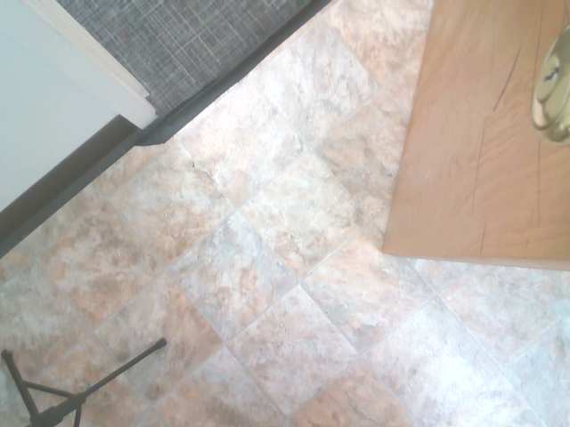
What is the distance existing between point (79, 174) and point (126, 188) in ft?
0.33

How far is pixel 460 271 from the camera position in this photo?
43.94 inches

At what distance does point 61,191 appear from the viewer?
1.14m

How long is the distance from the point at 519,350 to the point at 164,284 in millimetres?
742

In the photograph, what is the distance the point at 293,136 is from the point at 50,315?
63.1 cm

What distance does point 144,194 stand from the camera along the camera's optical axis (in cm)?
114.0

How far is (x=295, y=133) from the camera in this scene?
3.729 ft

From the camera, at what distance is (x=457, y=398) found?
110.8 centimetres

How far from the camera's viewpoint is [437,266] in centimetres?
111.6

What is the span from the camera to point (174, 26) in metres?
1.15

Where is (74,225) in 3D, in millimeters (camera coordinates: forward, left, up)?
(1141, 444, -34)

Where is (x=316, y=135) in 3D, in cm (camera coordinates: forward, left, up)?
(113.5, -6.4, 15.5)

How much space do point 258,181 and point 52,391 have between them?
0.61 m

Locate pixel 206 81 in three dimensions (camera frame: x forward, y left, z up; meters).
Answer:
(1.145, 0.169, 0.271)

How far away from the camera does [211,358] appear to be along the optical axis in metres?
1.12

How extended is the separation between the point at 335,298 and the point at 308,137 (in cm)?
34.2

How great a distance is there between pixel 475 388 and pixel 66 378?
2.757 feet

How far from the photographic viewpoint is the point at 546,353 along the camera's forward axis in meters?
1.11
